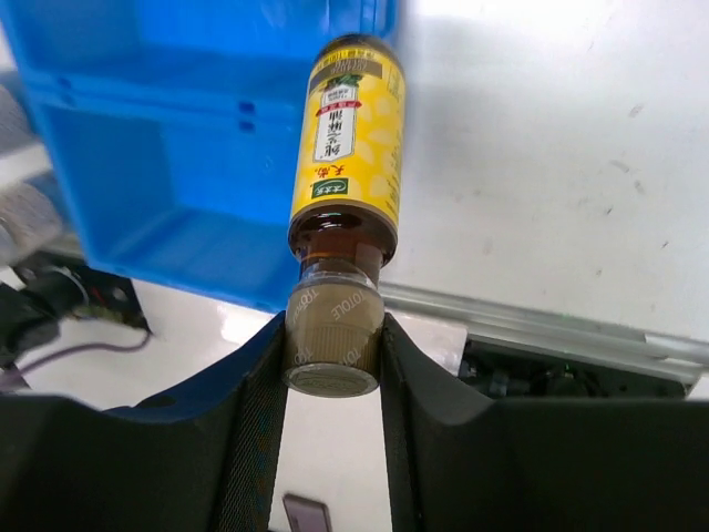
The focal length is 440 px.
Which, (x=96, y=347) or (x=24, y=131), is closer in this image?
(x=24, y=131)

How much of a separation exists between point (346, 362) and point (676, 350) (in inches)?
15.43

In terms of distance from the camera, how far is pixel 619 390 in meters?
0.413

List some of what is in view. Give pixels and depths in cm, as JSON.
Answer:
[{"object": "bottle", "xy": [349, 145], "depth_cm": 15.4}]

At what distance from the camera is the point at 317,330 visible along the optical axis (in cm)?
12.0

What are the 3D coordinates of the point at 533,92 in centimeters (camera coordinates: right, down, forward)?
(12.6, -12.7, 30.4)

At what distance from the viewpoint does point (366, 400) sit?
0.532 metres

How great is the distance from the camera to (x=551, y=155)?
32.3 centimetres

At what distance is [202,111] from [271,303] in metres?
0.147

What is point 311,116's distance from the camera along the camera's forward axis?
170mm

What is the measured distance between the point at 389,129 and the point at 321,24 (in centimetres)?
20.3

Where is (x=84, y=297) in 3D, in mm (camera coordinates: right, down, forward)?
(-356, 33, 567)

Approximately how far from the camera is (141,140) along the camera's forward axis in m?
0.388

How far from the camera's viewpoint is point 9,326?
0.463 meters

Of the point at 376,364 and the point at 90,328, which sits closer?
the point at 376,364

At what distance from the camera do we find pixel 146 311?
57.3 centimetres

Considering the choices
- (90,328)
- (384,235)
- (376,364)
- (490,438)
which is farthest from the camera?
(90,328)

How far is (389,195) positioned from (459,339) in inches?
12.31
